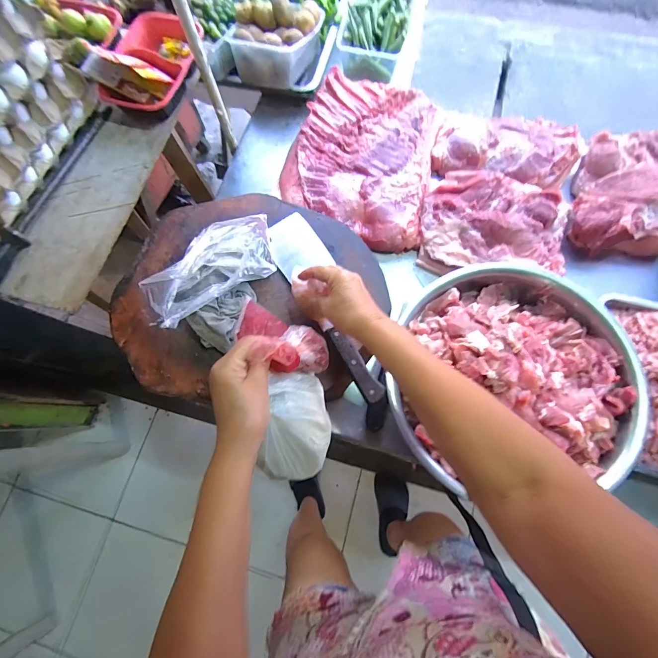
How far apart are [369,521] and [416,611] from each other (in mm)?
851

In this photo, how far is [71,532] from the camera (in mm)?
1200

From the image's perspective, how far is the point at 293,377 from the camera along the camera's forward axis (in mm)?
418

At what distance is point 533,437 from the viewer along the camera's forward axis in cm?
30.4

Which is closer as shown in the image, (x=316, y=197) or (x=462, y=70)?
(x=316, y=197)

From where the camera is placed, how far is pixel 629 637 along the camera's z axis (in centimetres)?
19.4

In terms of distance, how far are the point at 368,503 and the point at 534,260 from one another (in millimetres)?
941

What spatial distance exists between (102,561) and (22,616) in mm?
287

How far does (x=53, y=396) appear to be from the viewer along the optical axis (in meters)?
1.05

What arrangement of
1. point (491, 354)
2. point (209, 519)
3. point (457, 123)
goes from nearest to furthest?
point (209, 519), point (491, 354), point (457, 123)

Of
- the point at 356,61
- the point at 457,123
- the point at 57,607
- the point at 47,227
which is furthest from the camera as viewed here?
the point at 57,607

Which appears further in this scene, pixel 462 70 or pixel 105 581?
pixel 462 70

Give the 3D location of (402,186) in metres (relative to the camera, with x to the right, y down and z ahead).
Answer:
(0.155, -0.302, 0.730)

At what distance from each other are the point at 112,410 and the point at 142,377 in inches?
35.25

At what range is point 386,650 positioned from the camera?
10.92 inches

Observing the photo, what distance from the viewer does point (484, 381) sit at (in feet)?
1.59

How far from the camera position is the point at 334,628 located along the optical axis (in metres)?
0.44

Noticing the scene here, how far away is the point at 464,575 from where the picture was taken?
0.48 meters

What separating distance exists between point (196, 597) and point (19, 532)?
1407mm

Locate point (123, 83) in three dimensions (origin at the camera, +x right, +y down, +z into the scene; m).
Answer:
(-0.372, -0.443, 0.622)

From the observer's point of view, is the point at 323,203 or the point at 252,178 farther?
the point at 252,178

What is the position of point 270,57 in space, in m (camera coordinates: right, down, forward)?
(-0.127, -0.586, 0.745)

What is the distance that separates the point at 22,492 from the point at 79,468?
23.1 centimetres
